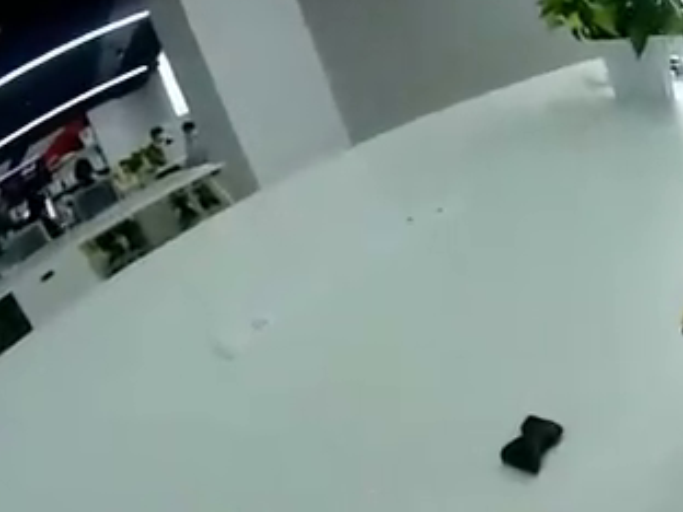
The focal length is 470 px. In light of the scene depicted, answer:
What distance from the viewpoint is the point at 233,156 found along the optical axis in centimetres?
254.0

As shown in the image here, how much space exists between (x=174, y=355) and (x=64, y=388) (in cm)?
16.4

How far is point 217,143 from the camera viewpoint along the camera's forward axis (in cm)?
258.1

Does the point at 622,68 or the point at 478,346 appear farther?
the point at 622,68

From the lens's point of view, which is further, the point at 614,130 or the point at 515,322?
the point at 614,130

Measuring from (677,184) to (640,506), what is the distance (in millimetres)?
372

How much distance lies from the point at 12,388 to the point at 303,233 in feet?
1.54

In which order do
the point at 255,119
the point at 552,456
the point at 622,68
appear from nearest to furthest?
the point at 552,456
the point at 622,68
the point at 255,119

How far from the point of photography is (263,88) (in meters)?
2.45

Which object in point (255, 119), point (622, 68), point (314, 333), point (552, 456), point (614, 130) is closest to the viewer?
point (552, 456)

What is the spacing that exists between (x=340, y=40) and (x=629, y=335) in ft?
9.64

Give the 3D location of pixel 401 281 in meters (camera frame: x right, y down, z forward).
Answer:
(0.051, 0.021, 0.392)

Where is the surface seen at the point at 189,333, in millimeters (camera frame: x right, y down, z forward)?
(-154, 75, 450)

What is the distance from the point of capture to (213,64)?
2.28 m

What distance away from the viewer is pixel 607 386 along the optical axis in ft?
0.69

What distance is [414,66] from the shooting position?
256.9cm

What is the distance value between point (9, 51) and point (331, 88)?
288.5 cm

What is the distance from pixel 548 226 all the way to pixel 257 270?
0.32 m

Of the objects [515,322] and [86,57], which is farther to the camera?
[86,57]

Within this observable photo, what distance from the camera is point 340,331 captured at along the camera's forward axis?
35.5cm

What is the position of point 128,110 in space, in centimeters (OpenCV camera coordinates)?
(-210.9, -151.0, 418.4)

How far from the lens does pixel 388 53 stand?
263.8 centimetres

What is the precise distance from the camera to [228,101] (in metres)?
2.35
